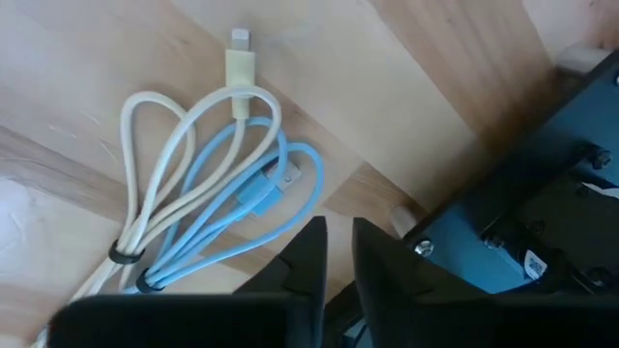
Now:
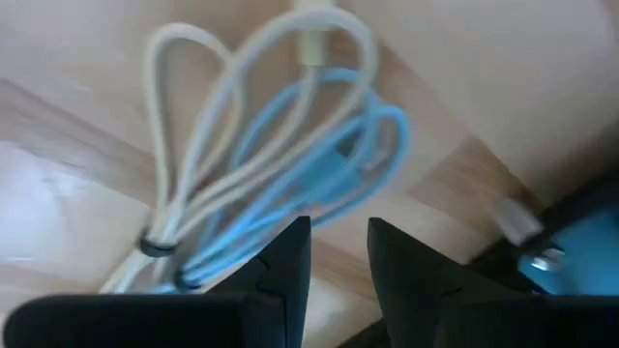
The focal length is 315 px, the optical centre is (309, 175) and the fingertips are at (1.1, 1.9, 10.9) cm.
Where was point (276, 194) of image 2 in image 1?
[217, 208]
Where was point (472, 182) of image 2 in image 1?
[370, 195]
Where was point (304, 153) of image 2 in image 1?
[241, 177]
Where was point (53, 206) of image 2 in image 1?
[37, 227]
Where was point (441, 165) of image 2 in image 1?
[345, 183]
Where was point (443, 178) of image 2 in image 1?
[348, 193]
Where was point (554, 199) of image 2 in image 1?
[434, 205]
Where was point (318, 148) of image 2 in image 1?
[248, 172]
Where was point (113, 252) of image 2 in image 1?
[82, 263]
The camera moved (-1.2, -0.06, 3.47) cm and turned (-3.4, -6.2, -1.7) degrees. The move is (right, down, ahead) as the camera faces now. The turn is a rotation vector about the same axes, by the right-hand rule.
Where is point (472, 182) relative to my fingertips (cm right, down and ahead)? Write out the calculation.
Match in image 1: (370, 195)
Lens distortion: small
With the camera's turn undone = (370, 195) rotated by (3.4, 6.2, 1.7) degrees = (406, 179)
Parallax in x = 406 - 472 = -66 px
Pixels from centre = 406 - 309 = 97 px
Depth = (focal length * move right - pixels from centre * move ahead) / parallax = (315 * (-1.2) - 97 * 3.47) / (-66) = (-378 - 336.59) / (-66) = -714.59 / (-66) = 10.8 cm
Right of the camera = (x - centre x) * depth / focal length = (472 - 309) * 10.8 / 315 = 5.6 cm
Down from the camera = (y - centre y) * depth / focal length = (182 - 175) * 10.8 / 315 = 0.2 cm
Offset = (right, down, depth) - fingertips = (5.6, 0.2, 10.8) - (1.1, 1.9, 10.9) = (4.5, -1.7, -0.1) cm
Between the fingers? maybe
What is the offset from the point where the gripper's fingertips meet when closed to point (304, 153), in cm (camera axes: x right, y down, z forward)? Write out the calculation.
Match in image 1: (241, 177)
Lens distortion: small
With the camera's turn undone = (241, 177) rotated by (3.4, 6.2, 1.7) degrees = (276, 157)
Parallax in x = 276 - 304 = -28 px
Pixels from centre = 276 - 309 = -33 px
Depth = (focal length * move right - pixels from centre * move ahead) / parallax = (315 * (-1.2) - (-33) * 3.47) / (-28) = (-378 - (-114.51)) / (-28) = -263.49 / (-28) = 9.4 cm
Right of the camera = (x - centre x) * depth / focal length = (304 - 309) * 9.4 / 315 = -0.1 cm
Down from the camera = (y - centre y) * depth / focal length = (153 - 175) * 9.4 / 315 = -0.7 cm
Offset = (right, down, depth) - fingertips = (-0.1, -0.7, 9.4) - (1.1, 1.9, 10.9) = (-1.2, -2.6, -1.5) cm
Between the fingers? no
